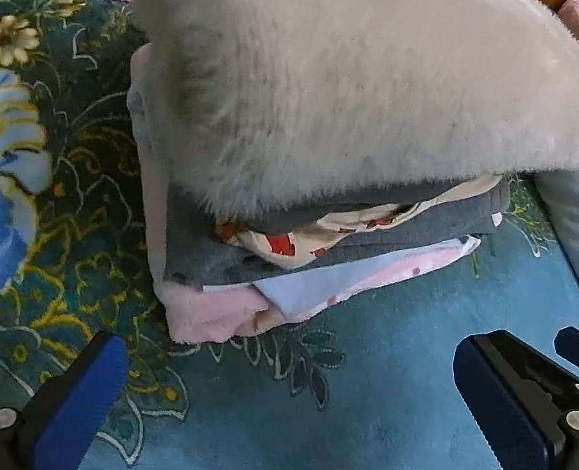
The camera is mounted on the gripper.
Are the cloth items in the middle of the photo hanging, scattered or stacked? Stacked in a pile
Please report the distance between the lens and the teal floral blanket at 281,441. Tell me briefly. About 18.8 centimetres.
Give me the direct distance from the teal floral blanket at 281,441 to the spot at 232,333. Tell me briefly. It comes to 6.6 centimetres.
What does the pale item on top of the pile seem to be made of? It seems to be made of soft, fuzzy fleece or plush fabric.
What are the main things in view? Pile of fabric items, blue-green floral cloth, two gripper fingers
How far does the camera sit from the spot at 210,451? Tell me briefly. Approximately 17.1 centimetres.
